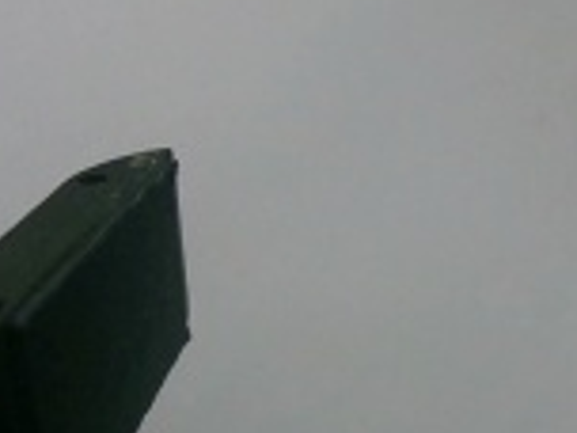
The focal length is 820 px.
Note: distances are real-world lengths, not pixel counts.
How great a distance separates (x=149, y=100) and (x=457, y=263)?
0.156 meters

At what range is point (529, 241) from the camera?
0.910 ft

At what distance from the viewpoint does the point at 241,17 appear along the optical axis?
0.405 meters

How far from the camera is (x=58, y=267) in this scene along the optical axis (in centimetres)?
7.6

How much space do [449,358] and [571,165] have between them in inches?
4.09

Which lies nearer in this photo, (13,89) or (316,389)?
(316,389)

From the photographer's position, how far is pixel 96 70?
1.242 ft

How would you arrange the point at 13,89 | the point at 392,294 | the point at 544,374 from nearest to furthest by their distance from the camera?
1. the point at 544,374
2. the point at 392,294
3. the point at 13,89

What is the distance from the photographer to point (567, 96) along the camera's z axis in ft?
1.103

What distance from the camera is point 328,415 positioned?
23.7 cm

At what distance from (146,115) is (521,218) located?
0.160 m

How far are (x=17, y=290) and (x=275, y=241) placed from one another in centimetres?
21.7

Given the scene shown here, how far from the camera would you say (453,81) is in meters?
0.351

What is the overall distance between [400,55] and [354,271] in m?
0.134

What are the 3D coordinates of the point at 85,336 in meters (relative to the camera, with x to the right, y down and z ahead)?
(-0.018, 0.010, 0.079)

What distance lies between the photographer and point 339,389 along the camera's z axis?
0.796 ft

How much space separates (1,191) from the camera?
0.321 metres

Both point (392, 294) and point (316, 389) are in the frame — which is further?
point (392, 294)

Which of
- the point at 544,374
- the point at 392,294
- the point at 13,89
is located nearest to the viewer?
the point at 544,374

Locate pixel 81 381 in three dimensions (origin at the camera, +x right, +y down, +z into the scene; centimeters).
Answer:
(-1.8, 1.4, 7.9)

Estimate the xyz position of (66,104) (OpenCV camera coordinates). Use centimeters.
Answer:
(-9.1, -4.8, 36.0)

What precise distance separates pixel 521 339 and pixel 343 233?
0.073 m
